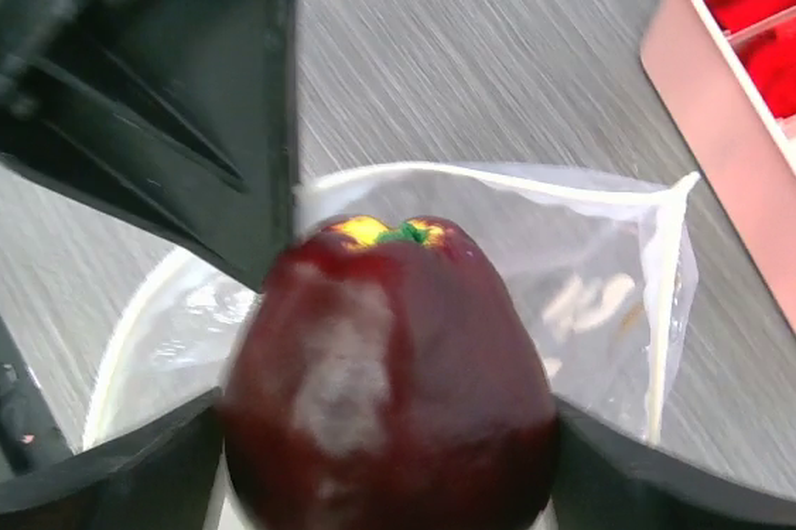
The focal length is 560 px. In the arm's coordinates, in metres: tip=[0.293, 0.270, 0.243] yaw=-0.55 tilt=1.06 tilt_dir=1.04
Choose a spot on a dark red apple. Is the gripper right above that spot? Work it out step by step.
Dark red apple: pixel (389, 410)
Going straight down, the gripper lands at: (380, 405)
Offset right in the picture ≈ 0.004 m
Offset up in the picture ≈ -0.005 m
Picture right, in the arm's axes = (cos(yaw), sin(yaw)) = (cos(-0.55), sin(-0.55)) = (0.853, -0.523)
Picture up, in the arm's axes = (-sin(yaw), cos(yaw)) = (0.523, 0.853)
Move = offset right * picture right + offset up * picture up = 0.004 * (0.853, -0.523) + (-0.005) * (0.523, 0.853) = (0.001, -0.006) m
New position = tip + move = (0.293, 0.270) + (0.001, -0.006) = (0.294, 0.264) m
Length of the move = sqrt(0.001^2 + (-0.006)^2) = 0.006 m
Lined up (within 0.02 m)? 0.006 < 0.02, so yes
